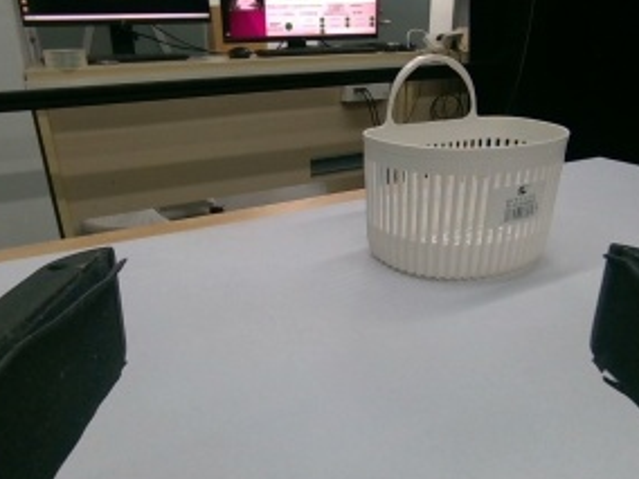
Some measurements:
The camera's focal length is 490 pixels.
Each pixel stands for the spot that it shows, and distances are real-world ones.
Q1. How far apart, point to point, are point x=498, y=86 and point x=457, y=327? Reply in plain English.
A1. That's roughly 125 cm.

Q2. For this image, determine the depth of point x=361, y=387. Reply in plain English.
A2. Somewhere near 26 cm.

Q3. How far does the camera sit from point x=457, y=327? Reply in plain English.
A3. Roughly 31 cm.

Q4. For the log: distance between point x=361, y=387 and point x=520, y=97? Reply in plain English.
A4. Somewhere around 126 cm.

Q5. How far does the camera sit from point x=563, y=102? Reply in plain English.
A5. Point x=563, y=102 sits about 118 cm away.

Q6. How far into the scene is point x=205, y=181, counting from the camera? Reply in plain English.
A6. Estimated at 154 cm.

